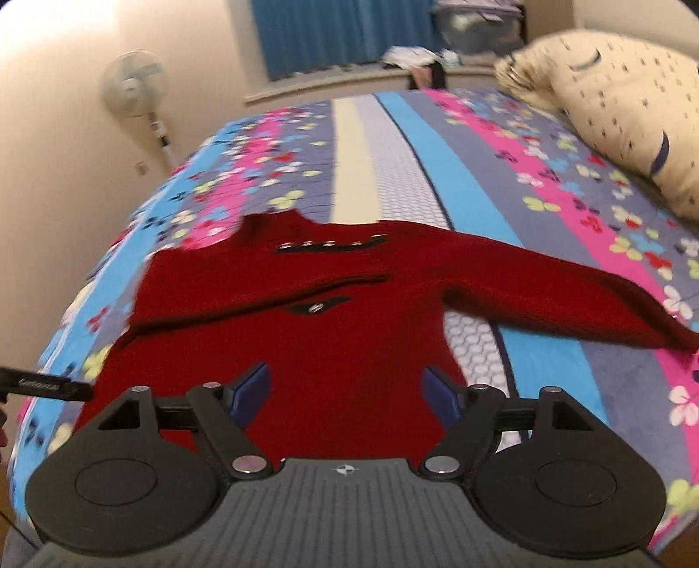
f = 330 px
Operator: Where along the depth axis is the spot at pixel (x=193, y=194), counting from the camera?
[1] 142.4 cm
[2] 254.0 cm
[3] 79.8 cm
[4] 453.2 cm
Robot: 3
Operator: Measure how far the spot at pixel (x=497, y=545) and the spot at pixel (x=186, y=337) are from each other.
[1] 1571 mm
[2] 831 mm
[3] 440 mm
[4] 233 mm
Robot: 3
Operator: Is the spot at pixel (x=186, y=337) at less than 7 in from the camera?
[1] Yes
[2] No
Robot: 2
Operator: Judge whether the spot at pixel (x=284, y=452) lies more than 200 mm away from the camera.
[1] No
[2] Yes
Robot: 2
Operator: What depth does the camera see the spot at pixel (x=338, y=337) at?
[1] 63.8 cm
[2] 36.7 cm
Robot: 2
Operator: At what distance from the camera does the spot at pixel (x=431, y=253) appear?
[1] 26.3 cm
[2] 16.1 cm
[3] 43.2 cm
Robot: 3
